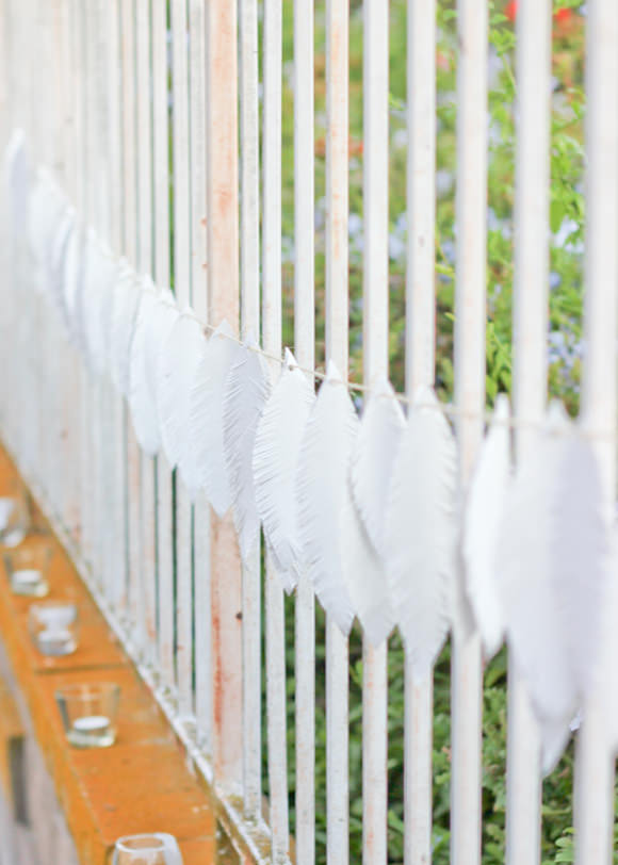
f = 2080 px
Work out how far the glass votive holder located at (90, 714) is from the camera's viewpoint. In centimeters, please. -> Close to 204.5 cm.
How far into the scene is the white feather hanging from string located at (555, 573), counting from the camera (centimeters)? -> Estimated at 110.3 cm.
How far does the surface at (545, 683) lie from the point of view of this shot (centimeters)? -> Close to 111.3 cm.
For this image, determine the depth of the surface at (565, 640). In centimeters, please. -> About 110.5 cm.
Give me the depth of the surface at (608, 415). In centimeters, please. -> It's about 111.2 cm away.
